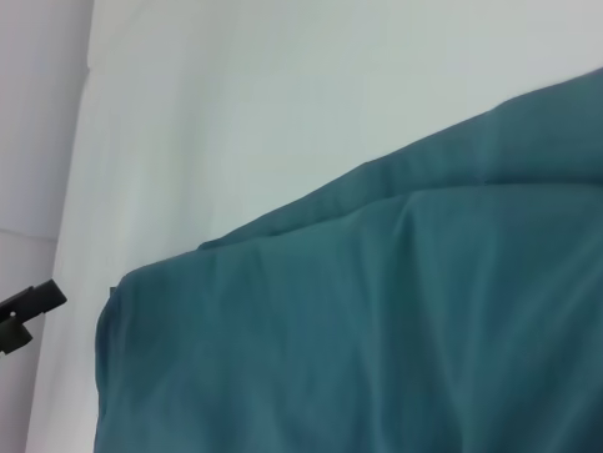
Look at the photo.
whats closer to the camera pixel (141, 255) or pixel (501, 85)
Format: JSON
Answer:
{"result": "pixel (501, 85)"}
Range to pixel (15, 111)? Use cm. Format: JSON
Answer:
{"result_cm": 95.1}
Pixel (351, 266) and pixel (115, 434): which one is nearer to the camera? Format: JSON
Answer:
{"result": "pixel (351, 266)"}
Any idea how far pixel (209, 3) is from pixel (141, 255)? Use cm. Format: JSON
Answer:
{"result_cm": 21.3}
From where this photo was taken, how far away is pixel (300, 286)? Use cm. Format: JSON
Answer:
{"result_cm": 37.2}
